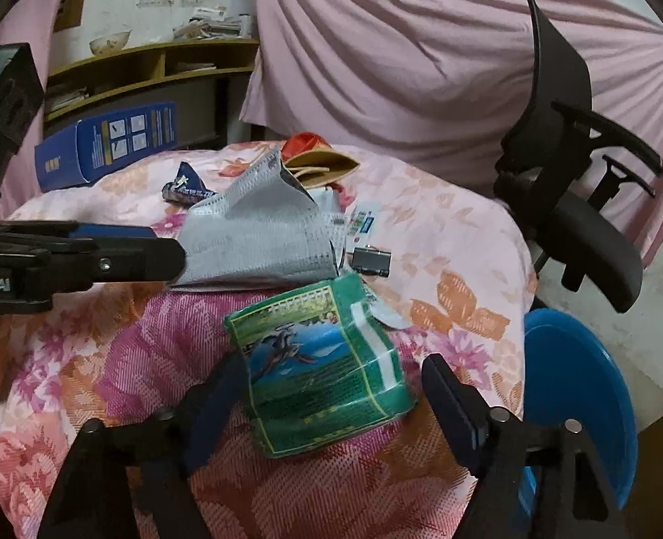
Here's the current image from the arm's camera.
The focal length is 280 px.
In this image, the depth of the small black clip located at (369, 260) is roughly 0.185 m.
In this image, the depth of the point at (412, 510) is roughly 0.077 m.
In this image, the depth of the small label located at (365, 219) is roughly 0.234 m.
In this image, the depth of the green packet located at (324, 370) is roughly 0.110 m.
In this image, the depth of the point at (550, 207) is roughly 0.388 m.
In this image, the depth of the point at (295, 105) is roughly 1.019 m.
